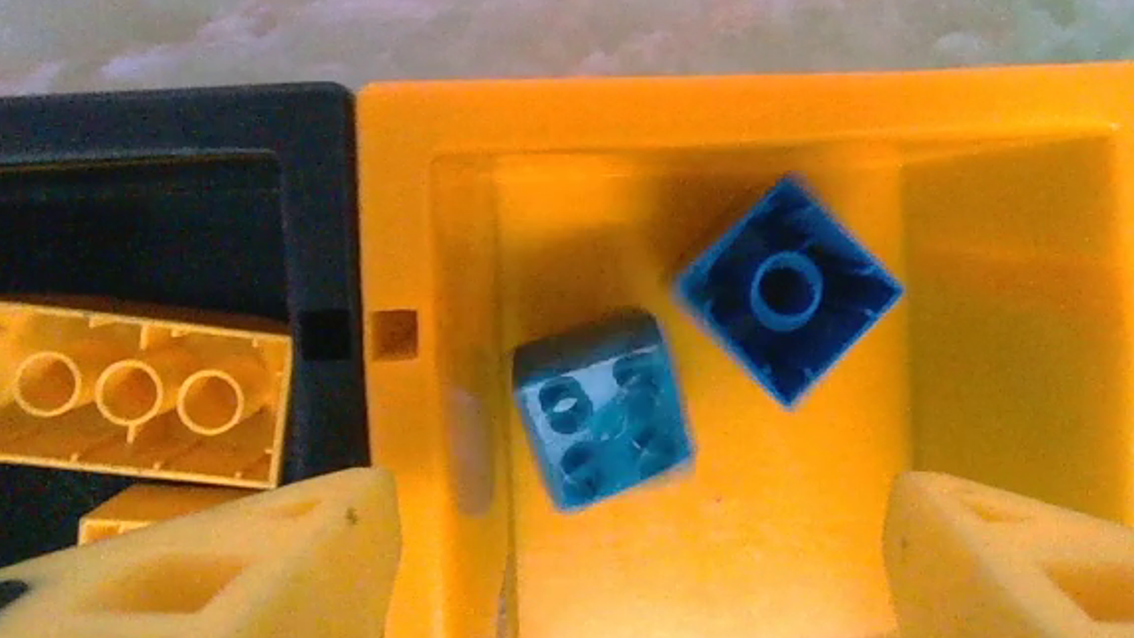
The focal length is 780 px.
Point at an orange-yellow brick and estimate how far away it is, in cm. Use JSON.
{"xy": [127, 385], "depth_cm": 15.8}
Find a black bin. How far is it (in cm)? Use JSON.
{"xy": [179, 117], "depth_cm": 10.5}
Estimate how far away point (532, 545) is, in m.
0.183
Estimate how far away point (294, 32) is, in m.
0.182
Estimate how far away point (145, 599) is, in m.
0.069
